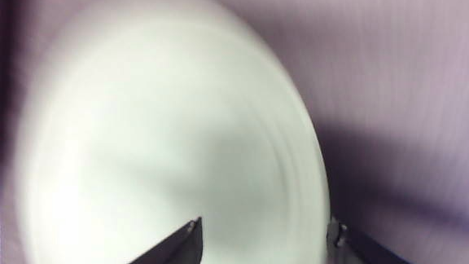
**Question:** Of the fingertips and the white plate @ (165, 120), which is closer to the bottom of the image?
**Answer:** the fingertips

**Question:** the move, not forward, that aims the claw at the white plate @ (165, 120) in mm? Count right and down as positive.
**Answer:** (-59, -14)

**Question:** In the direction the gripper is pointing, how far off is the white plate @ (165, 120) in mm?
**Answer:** 101

